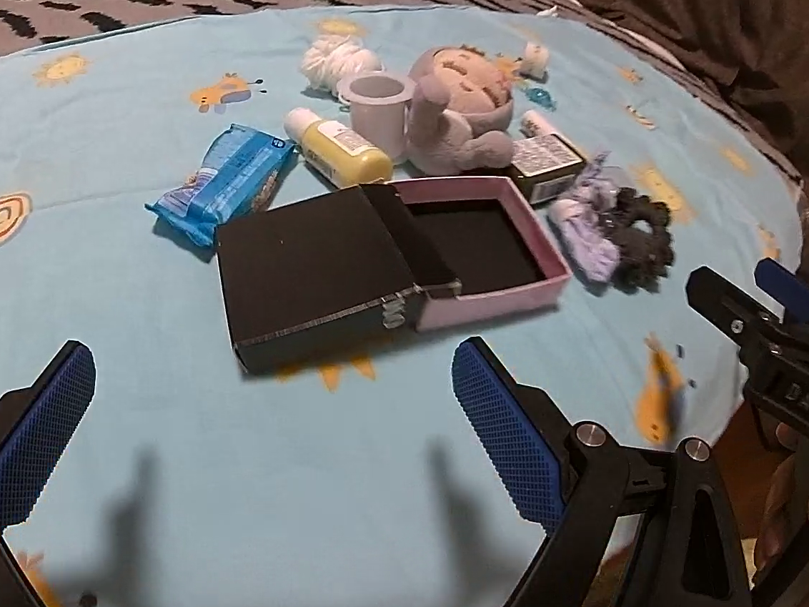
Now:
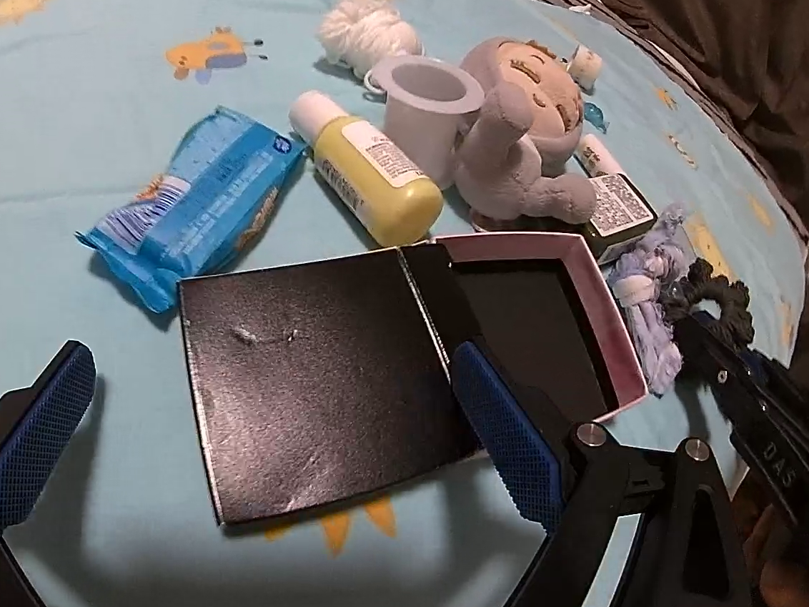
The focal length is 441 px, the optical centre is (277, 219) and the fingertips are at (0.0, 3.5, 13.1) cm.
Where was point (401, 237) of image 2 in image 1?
[360, 181]
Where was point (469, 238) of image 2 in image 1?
[414, 182]
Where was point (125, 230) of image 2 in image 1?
[177, 201]
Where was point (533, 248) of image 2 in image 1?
[470, 190]
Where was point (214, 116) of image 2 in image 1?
[229, 130]
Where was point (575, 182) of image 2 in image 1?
[495, 138]
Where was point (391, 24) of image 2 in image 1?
[354, 52]
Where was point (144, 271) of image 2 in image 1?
[191, 225]
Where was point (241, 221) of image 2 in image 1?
[253, 189]
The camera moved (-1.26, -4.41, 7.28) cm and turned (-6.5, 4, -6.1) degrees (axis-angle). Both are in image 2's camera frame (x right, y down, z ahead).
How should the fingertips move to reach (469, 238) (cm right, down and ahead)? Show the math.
In image 1: (414, 182)
Lens distortion: small
Without the rotation = (414, 182) rotated by (6.5, -4, 6.1) degrees = (388, 145)
Shift in y = 145 − 238 = -93 px
Pixels from centre = 145 − 219 = -74 px
Depth = (focal length × move down − pixels from centre × move ahead) ÷ shift = (441 × (-4.41) − (-74) × 7.28) ÷ (-93) = (-1944.81 − (-538.72)) ÷ (-93) = -1406.09 ÷ (-93) = 15.1 cm
Right of the camera ≈ 7.1 cm
Down from the camera ≈ 0.7 cm
Offset = (right, down, depth) − fingertips = (7.1, 0.7, 15.1) − (0.0, 3.5, 13.1) = (7.1, -2.8, 2.0) cm
Between the fingers? no
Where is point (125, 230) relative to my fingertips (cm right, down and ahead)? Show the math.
In image 1: (177, 201)
Lens distortion: small
Without the rotation = (177, 201) rotated by (6.5, -4, 6.1) degrees = (148, 137)
Shift in y = 137 − 230 = -93 px
Pixels from centre = 137 − 219 = -82 px
Depth = (focal length × move down − pixels from centre × move ahead) ÷ shift = (441 × (-4.41) − (-82) × 7.28) ÷ (-93) = (-1944.81 − (-596.96)) ÷ (-93) = -1347.85 ÷ (-93) = 14.5 cm
Right of the camera ≈ -5.2 cm
Down from the camera ≈ 0.4 cm
Offset = (right, down, depth) − fingertips = (-5.2, 0.4, 14.5) − (0.0, 3.5, 13.1) = (-5.2, -3.1, 1.4) cm
Between the fingers? no
